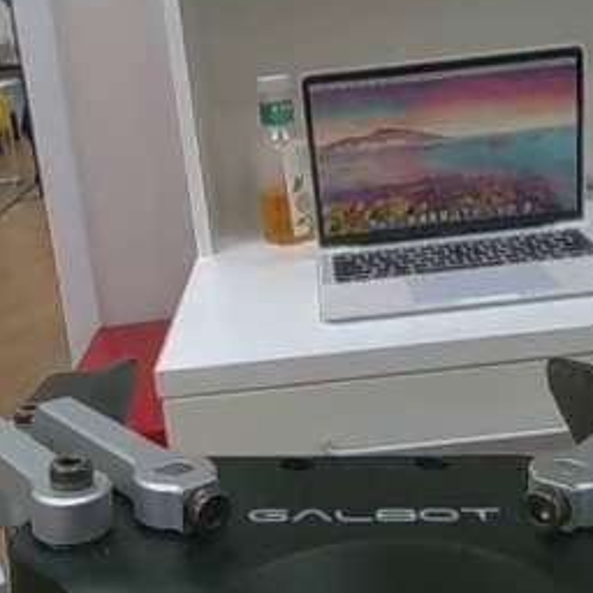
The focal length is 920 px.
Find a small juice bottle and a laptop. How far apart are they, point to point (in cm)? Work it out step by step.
Small juice bottle: at (286, 202), depth: about 110.1 cm
Laptop: at (445, 165), depth: about 100.3 cm
Difference in the image plane: about 18.2 cm
Depth difference = 110.1 - 100.3 = 9.8 cm
Total distance = sqrt(difference in the image plane^2 + depth difference^2) = sqrt(18.2^2 + 9.8^2) = 20.7 cm
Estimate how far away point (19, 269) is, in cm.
406.8
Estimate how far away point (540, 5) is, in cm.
128.4
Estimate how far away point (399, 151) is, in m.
0.995
